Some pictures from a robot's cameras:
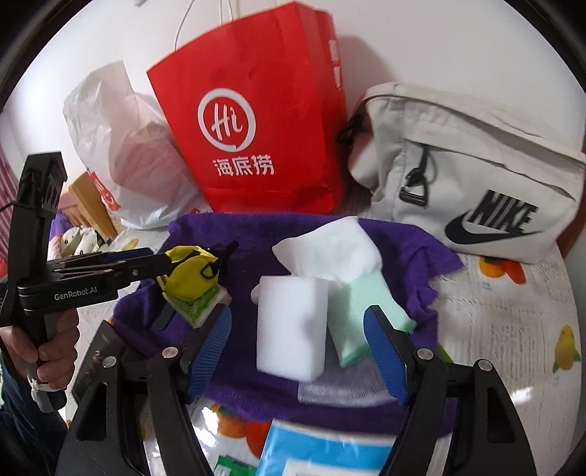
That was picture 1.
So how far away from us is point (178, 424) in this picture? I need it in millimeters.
I'd estimate 41mm.
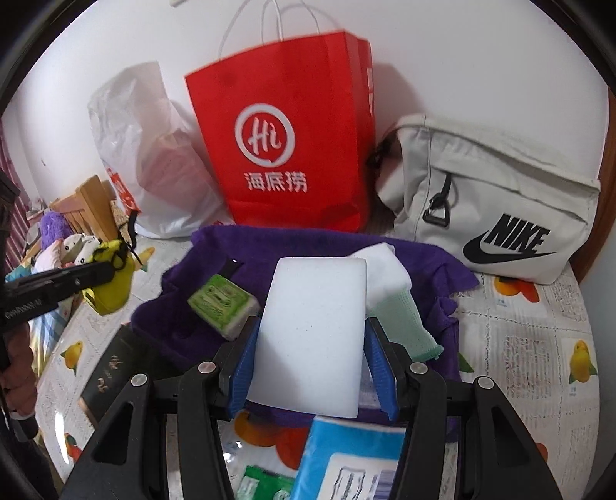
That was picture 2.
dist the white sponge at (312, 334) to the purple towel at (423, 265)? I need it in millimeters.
Somewhere around 196mm.
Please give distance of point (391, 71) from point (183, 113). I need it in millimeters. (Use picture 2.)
Around 409mm.
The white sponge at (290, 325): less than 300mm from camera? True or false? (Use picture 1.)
True
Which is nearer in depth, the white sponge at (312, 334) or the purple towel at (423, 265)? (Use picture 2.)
The white sponge, I think.
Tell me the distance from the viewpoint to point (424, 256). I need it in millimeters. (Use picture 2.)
It's roughly 256mm from the lens.
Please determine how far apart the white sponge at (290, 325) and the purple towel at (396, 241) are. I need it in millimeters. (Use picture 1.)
Somewhere around 144mm.
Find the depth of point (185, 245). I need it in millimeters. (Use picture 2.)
Looks like 380mm.
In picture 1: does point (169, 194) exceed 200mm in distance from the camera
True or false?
True
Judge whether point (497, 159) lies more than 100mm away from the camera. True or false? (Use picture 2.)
True
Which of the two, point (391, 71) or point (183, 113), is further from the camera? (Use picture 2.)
point (183, 113)
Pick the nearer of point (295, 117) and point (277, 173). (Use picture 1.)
Should be point (295, 117).
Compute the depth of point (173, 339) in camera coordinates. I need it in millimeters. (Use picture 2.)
It's 245mm away.
